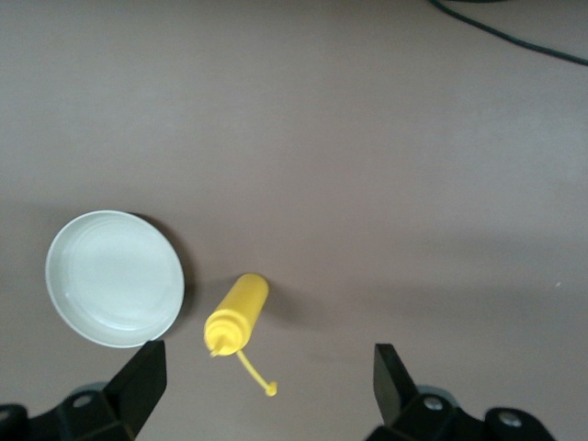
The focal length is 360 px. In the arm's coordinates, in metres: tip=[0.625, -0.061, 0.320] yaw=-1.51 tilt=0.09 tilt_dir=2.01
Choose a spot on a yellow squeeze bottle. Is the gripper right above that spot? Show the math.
Yellow squeeze bottle: pixel (230, 325)
Where the gripper would land: (304, 231)
Error right in the picture ≈ -0.068 m
Error up in the picture ≈ -0.070 m
Picture right, in the arm's axes = (cos(yaw), sin(yaw)) = (cos(-1.51), sin(-1.51)) = (0.061, -0.998)
Picture up, in the arm's axes = (-sin(yaw), cos(yaw)) = (0.998, 0.061)
Move = error right × picture right + error up × picture up = -0.068 × (0.061, -0.998) + (-0.070) × (0.998, 0.061) = (-0.074, 0.064) m
Goal = tip + move = (0.625, -0.061) + (-0.074, 0.064) = (0.551, 0.003) m
Distance to move = √((-0.074)² + 0.064²) = 0.098 m
Lined up (within 0.02 m)? 0.098 ≥ 0.02, so no
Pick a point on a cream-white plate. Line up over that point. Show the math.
Cream-white plate: pixel (113, 270)
Where the gripper would land: (304, 231)
Error right in the picture ≈ -0.275 m
Error up in the picture ≈ -0.056 m
Picture right, in the arm's axes = (cos(yaw), sin(yaw)) = (cos(-1.51), sin(-1.51)) = (0.061, -0.998)
Picture up, in the arm's axes = (-sin(yaw), cos(yaw)) = (0.998, 0.061)
Move = error right × picture right + error up × picture up = -0.275 × (0.061, -0.998) + (-0.056) × (0.998, 0.061) = (-0.073, 0.271) m
Goal = tip + move = (0.625, -0.061) + (-0.073, 0.271) = (0.552, 0.210) m
Distance to move = √((-0.073)² + 0.271²) = 0.281 m
Already lined up (within 0.02 m)? 0.281 ≥ 0.02, so no
